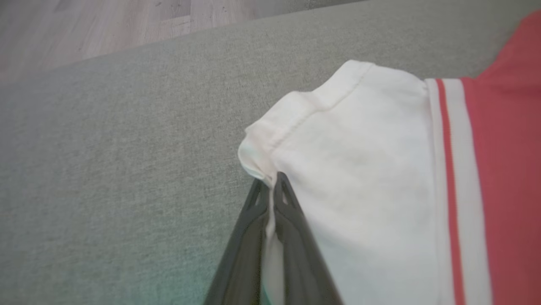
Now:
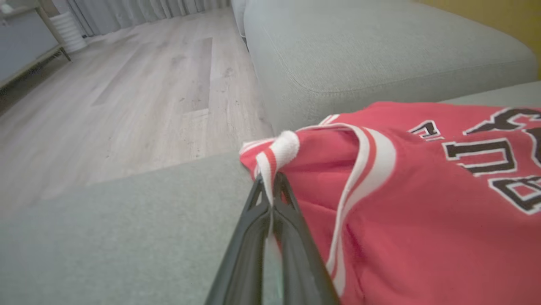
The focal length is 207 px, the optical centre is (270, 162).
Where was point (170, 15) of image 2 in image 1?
out of view
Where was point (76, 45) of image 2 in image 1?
out of view
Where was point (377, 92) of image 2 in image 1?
out of view
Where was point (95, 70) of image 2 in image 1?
out of view
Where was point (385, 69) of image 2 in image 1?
out of view
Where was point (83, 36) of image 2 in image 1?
out of view
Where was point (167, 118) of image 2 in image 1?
[142, 26]
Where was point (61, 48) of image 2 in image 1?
out of view
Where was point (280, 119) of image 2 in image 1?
[275, 16]
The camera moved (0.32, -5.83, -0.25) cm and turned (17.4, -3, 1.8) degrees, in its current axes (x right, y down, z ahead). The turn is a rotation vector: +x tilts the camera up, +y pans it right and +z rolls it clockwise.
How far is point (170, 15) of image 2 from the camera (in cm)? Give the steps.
Match in image 1: out of view, so can't triangulate
Estimated depth ≈ 266.0 cm
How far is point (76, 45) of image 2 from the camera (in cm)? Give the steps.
Match in image 1: out of view, so can't triangulate
Estimated depth ≈ 208.0 cm
